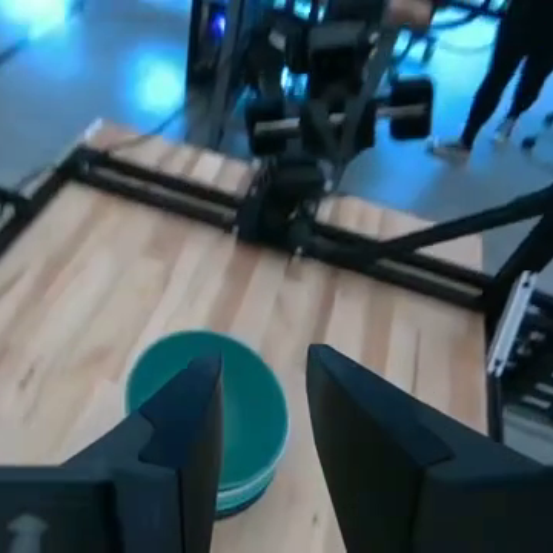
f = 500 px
The fingertips would draw even with the teal-green bowl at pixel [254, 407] after a forward move of 31.2 cm.
